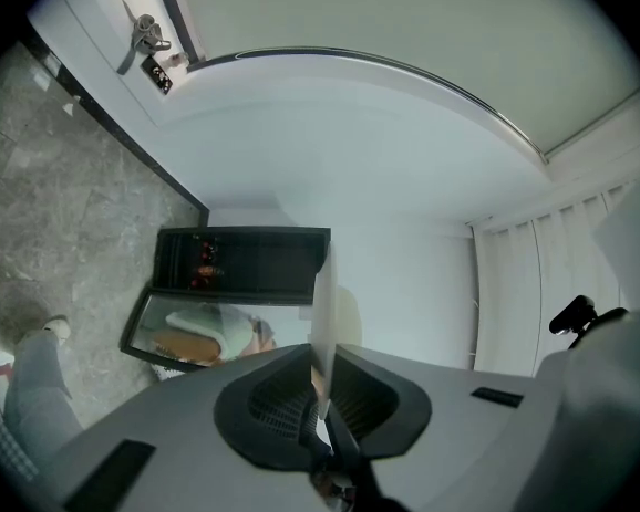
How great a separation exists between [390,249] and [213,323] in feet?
4.28

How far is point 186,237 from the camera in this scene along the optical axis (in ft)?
2.53

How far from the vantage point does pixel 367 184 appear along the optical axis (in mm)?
921

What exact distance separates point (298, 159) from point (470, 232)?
69.64 inches

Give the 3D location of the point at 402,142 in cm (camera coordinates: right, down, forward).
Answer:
(35.9, -50.6, 61.0)

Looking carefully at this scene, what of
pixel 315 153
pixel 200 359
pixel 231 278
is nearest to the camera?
pixel 200 359

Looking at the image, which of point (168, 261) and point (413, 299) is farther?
point (413, 299)

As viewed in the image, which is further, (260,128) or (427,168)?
(427,168)

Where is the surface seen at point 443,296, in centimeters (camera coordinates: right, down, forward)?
(111.1, 36.3, 126.9)

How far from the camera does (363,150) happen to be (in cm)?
68.2

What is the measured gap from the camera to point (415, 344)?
116.9 cm

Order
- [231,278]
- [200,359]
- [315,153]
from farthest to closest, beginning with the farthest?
[231,278], [315,153], [200,359]

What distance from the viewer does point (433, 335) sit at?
3.926 ft

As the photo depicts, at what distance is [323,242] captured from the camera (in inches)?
32.38

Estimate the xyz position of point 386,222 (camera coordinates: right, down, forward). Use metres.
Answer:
(0.561, -0.282, 1.331)

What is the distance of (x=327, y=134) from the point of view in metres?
0.60

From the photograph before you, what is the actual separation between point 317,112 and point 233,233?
65.7cm

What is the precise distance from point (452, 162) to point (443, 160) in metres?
0.06

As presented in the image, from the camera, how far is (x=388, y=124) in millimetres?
532

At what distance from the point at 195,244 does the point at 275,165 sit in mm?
628

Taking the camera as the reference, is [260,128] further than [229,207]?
No

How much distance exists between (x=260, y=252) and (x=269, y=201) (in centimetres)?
35.7

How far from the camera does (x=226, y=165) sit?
28.40 inches
